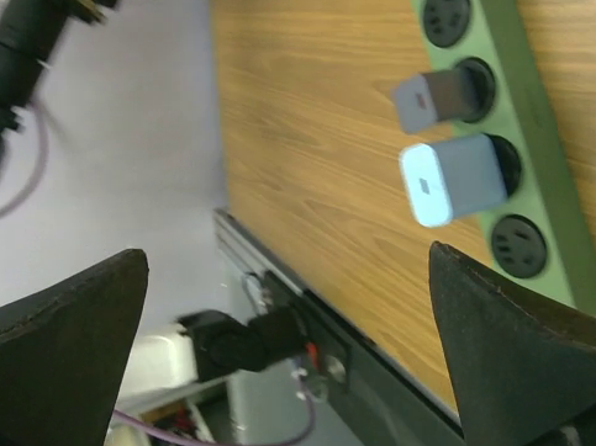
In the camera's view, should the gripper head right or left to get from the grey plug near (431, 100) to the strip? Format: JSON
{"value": "right"}

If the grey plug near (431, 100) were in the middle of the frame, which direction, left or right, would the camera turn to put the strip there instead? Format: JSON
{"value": "right"}

